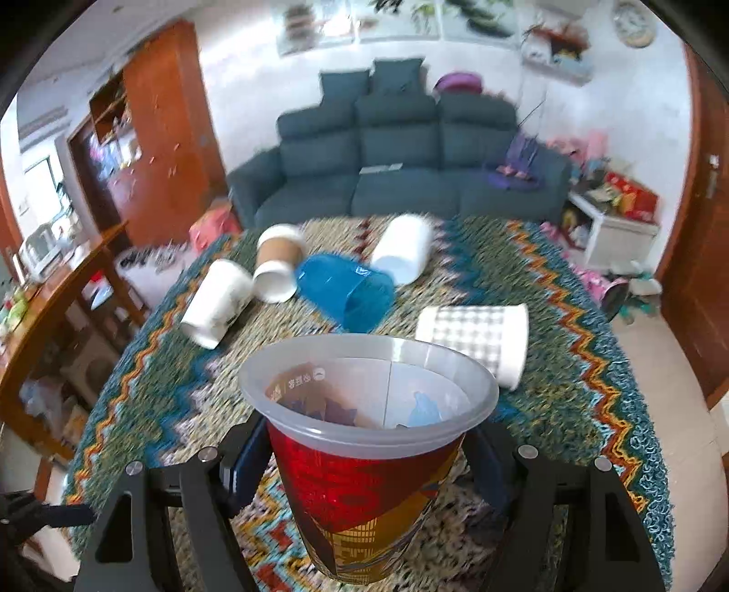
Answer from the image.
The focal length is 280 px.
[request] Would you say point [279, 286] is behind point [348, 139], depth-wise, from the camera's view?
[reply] no
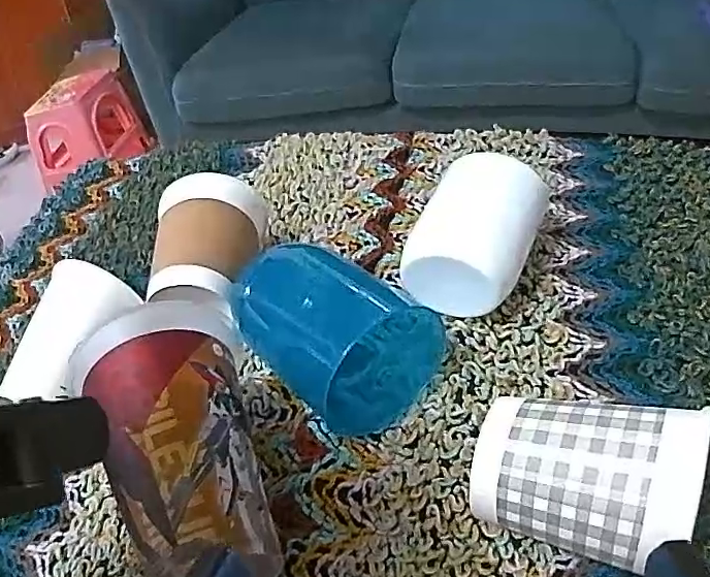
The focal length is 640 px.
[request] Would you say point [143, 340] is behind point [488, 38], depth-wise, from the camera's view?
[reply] no
